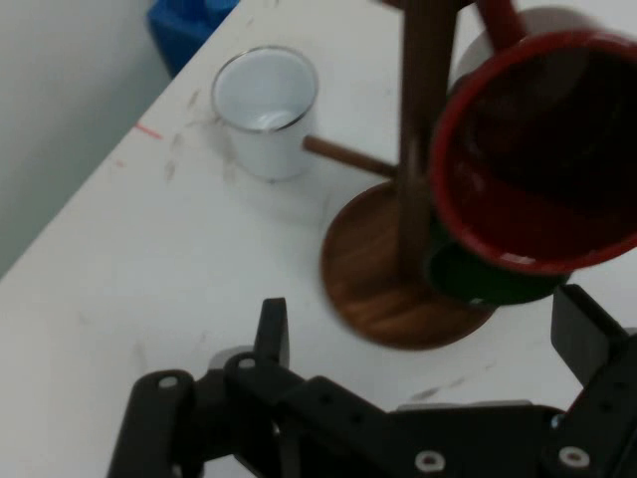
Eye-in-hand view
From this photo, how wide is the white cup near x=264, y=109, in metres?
0.077 m

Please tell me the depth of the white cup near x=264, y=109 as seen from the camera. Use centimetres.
52.3 cm

